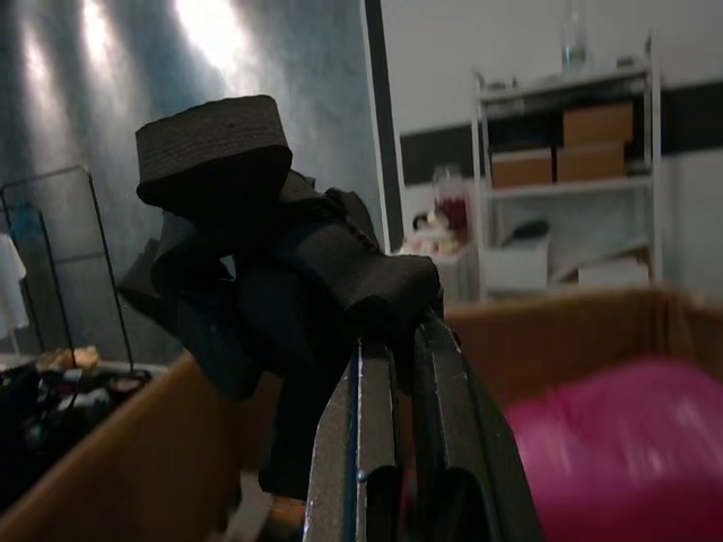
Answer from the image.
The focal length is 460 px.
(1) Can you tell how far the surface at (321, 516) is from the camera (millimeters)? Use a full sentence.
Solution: From the lens, the surface at (321, 516) is about 64 millimeters away.
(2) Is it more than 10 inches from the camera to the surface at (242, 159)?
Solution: no
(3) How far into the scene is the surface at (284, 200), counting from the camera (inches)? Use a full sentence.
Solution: The camera is separated from the surface at (284, 200) by 5.2 inches.
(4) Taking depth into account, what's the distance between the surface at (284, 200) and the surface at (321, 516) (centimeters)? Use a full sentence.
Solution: A straight line from the surface at (284, 200) to the surface at (321, 516) would be 8.7 centimeters long.
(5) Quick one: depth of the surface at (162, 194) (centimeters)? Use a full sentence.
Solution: The z-distance from the camera to the surface at (162, 194) is 11.9 centimeters.
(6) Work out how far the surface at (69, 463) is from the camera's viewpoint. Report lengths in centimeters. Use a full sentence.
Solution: The distance between the lens and the surface at (69, 463) is 30.1 centimeters.
